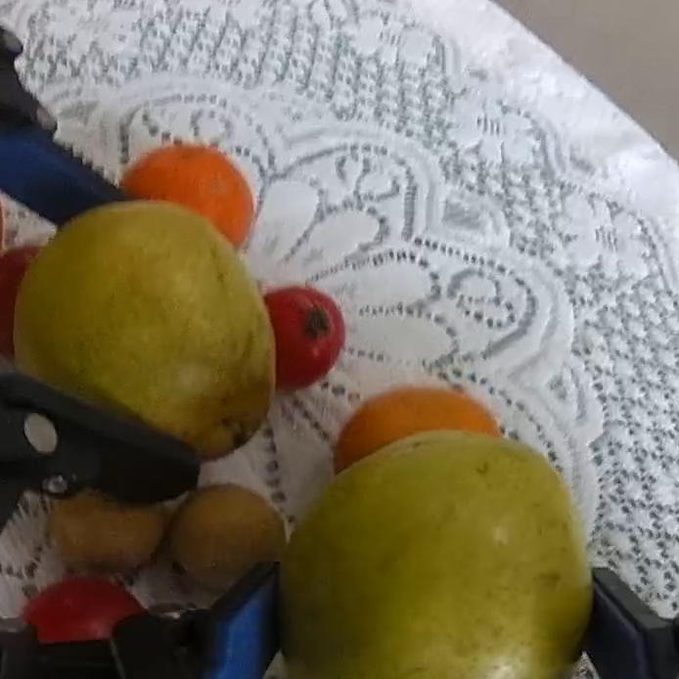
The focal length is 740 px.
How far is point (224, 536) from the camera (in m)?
0.17
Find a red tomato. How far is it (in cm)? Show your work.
Pixel: (307, 324)
Opposite edges: (301, 287), (314, 381)
Size in the image = sqrt((314 - 301)^2 + (381 - 287)^2) = 95 px
Actual size: about 2.7 cm
Distance = focal length * actual size / size in the image = 740 * 2.7 / 95 = 21.0 cm
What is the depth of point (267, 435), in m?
0.21
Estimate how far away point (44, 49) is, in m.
0.25
